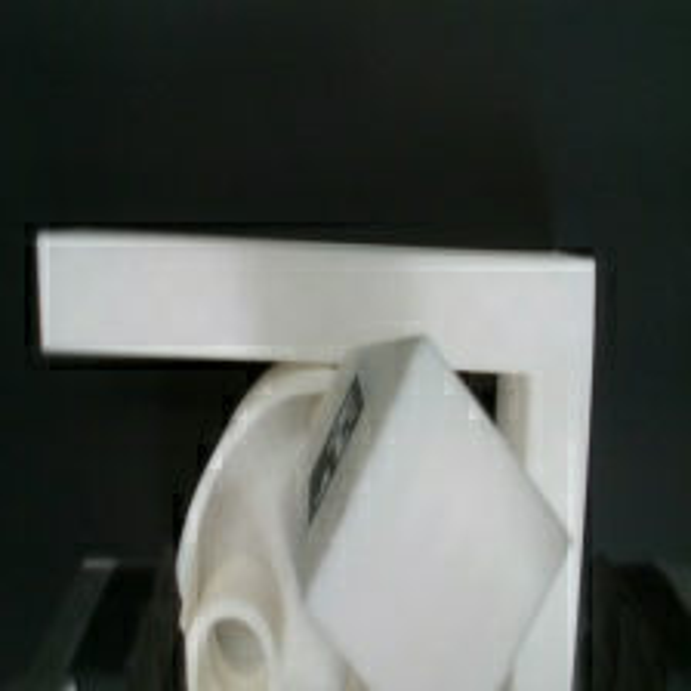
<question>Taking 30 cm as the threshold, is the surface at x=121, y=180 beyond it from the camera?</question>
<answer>no</answer>
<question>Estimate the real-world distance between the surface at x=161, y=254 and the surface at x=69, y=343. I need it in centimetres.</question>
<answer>3.1</answer>
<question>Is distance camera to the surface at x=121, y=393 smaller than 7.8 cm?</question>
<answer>no</answer>
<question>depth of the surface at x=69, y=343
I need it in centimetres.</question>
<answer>14.5</answer>
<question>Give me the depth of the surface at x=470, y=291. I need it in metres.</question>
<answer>0.151</answer>
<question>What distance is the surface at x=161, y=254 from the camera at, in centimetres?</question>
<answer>14.4</answer>
